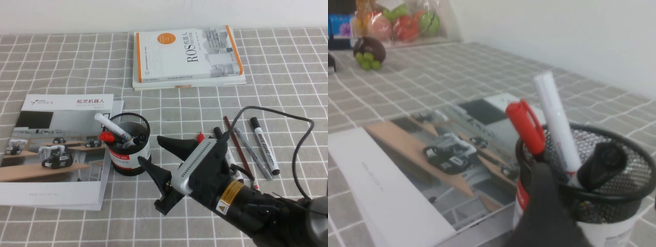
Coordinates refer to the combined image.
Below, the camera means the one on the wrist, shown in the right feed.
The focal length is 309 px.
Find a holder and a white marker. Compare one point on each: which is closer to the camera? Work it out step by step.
Holder: at (607, 208), depth ≈ 18.2 cm
White marker: at (553, 120), depth ≈ 22.2 cm
Compare the depths: 18.2 < 22.2
Closer: holder
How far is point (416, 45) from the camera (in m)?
0.904
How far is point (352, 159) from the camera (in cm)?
32.3
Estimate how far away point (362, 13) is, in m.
0.996
